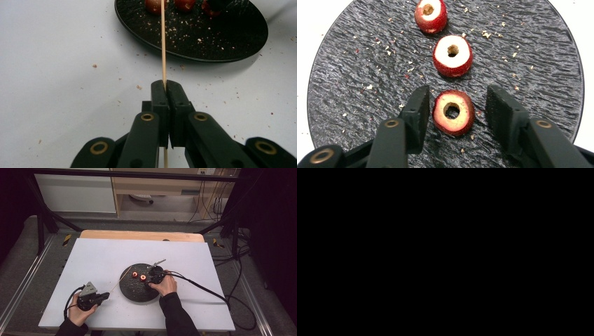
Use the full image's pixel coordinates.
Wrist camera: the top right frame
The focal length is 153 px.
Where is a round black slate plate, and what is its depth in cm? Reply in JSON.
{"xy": [360, 70], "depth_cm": 13.7}
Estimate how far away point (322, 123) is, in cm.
11.9
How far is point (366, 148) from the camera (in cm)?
6.2
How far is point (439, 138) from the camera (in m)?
0.114
